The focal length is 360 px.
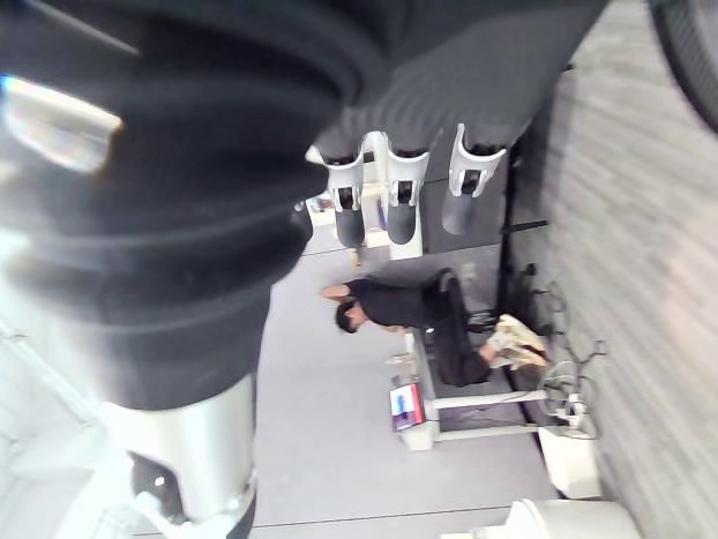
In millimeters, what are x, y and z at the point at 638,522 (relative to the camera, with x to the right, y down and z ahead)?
(979, 886, 1264)

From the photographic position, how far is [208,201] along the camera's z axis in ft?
0.216

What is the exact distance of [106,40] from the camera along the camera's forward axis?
0.051m

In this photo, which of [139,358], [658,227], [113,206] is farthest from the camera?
[658,227]

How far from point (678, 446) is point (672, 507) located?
21.4 cm

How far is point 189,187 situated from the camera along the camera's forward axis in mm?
63

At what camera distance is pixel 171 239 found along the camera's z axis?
0.066 metres

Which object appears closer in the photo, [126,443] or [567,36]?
[567,36]

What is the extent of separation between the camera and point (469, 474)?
1.814m

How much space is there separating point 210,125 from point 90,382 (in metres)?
0.074

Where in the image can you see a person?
(406, 307)

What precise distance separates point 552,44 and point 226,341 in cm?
9.8

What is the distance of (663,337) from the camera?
1099mm

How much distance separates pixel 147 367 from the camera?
8.6 cm

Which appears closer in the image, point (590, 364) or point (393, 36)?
point (393, 36)

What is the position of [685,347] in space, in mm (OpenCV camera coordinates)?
(894, 217, 1029)

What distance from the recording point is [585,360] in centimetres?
152.1

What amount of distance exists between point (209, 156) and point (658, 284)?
1372 mm
